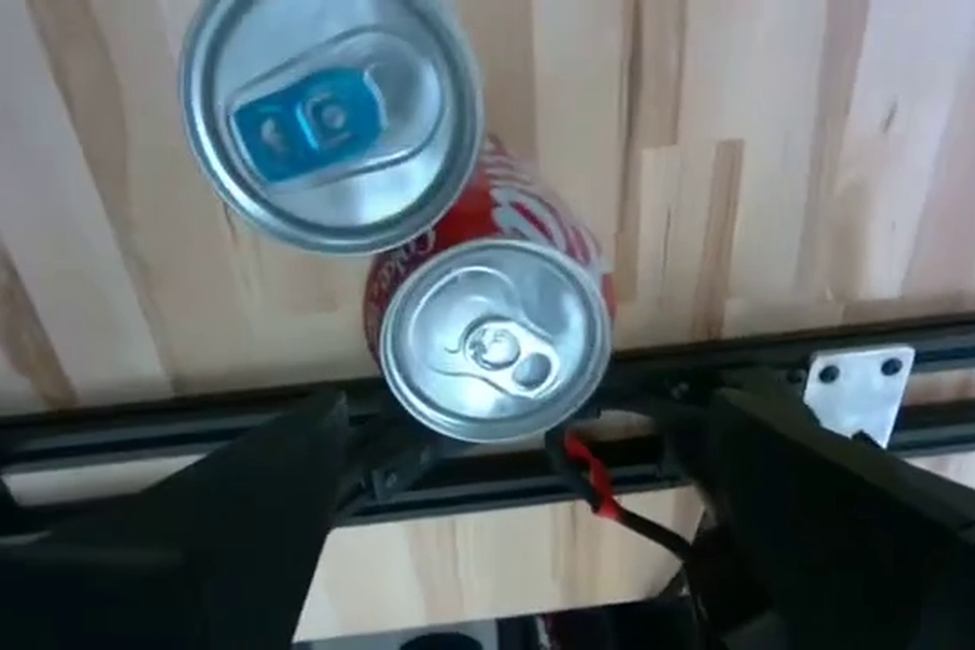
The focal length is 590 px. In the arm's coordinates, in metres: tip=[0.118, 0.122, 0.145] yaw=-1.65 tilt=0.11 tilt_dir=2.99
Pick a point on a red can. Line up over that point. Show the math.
Red can: at (492, 334)
Where the gripper would land: (529, 341)
Offset right in the picture ~ -0.009 m
Offset up in the picture ~ 0.001 m
Picture right, in the arm's axes = (cos(yaw), sin(yaw)) = (cos(-1.65), sin(-1.65)) = (-0.079, -0.997)
Picture up, in the arm's axes = (-sin(yaw), cos(yaw)) = (0.997, -0.079)
Move = offset right * picture right + offset up * picture up = -0.009 * (-0.079, -0.997) + 0.001 * (0.997, -0.079) = (0.002, 0.009) m
Target = tip + move = (0.118, 0.122) + (0.002, 0.009) = (0.120, 0.131) m
Length of the move = sqrt(0.002**2 + 0.009**2) = 0.009 m
Already lined up (within 0.02 m)? 0.009 < 0.02, so yes
